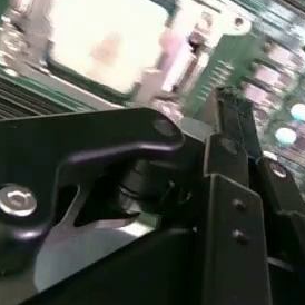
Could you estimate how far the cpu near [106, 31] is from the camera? 18.4 cm
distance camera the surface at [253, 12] 18.1 cm
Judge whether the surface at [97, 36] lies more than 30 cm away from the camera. no
